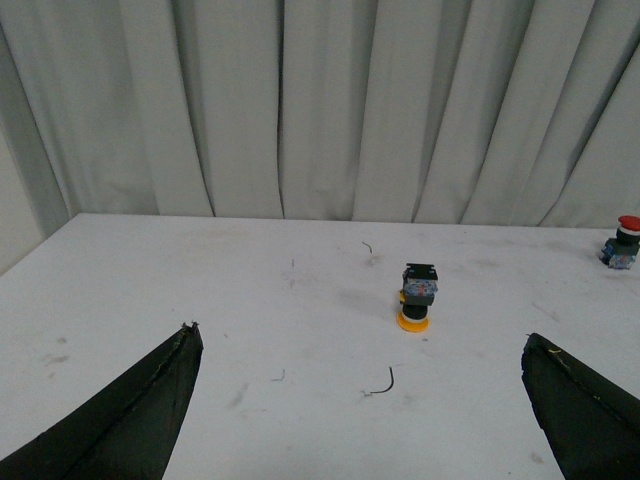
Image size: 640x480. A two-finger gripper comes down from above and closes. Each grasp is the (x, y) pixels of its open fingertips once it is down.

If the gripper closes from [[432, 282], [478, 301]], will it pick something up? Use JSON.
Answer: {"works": false, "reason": "slips"}

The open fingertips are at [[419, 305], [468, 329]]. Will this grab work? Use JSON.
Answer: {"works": false, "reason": "finger_hits_object"}

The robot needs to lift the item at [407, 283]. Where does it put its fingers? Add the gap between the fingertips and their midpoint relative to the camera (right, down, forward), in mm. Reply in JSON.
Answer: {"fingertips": [[397, 283], [440, 303]], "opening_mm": 56, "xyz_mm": [112, 55, 459]}

